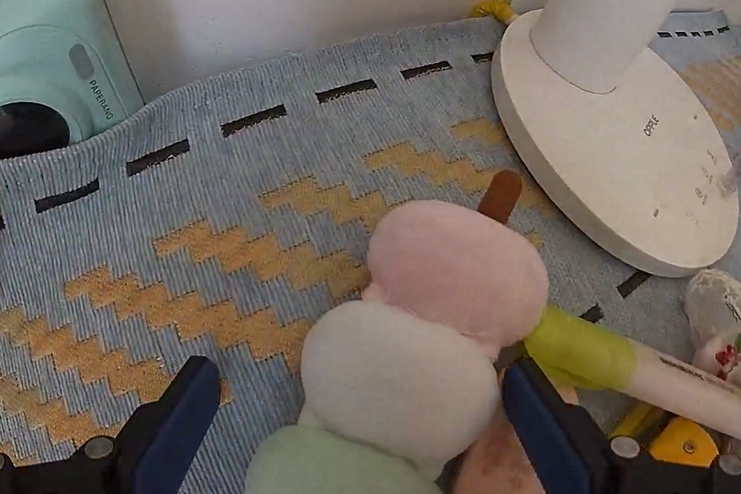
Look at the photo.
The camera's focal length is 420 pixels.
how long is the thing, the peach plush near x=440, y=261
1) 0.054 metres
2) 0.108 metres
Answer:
1
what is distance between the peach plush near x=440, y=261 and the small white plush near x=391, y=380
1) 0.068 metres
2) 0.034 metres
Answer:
2
